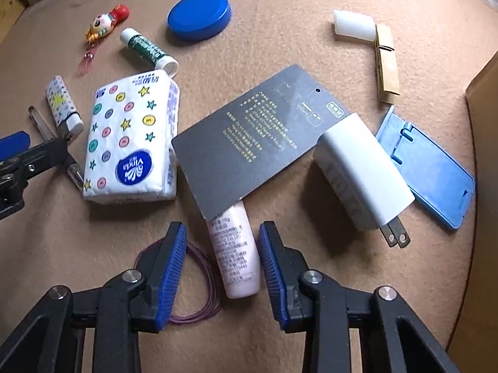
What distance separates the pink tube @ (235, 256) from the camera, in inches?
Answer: The depth is 4.2 inches.
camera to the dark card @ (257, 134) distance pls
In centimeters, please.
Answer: Approximately 13.3 centimeters.
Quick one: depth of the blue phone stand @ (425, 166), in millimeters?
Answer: Roughly 106 millimeters.
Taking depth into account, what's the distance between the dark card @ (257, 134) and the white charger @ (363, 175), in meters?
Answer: Roughly 0.061 meters.
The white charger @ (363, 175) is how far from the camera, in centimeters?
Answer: Maybe 8.8 centimeters.
